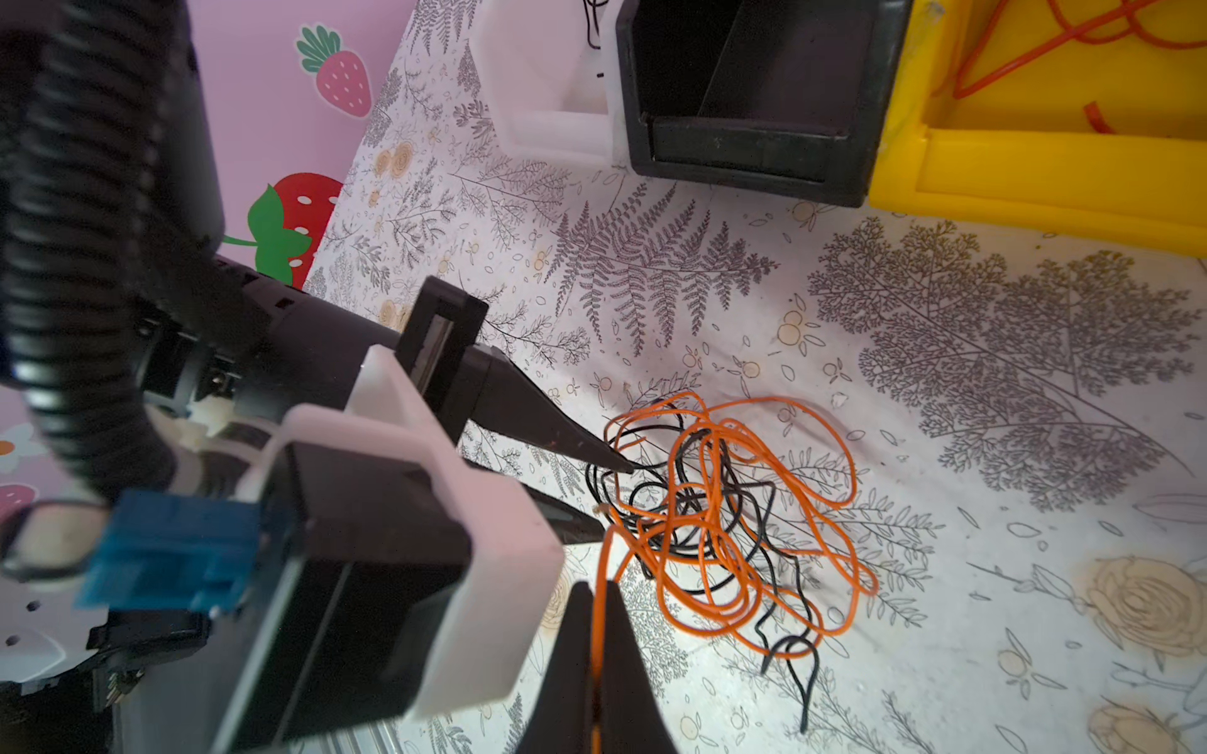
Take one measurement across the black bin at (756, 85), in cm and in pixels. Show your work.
Real span: about 11.8 cm
Edge pixels: (623, 103), (887, 103)
Span in the image = 887 - 623 = 264 px
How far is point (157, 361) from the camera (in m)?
0.12
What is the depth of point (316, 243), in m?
0.59
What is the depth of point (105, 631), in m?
0.30
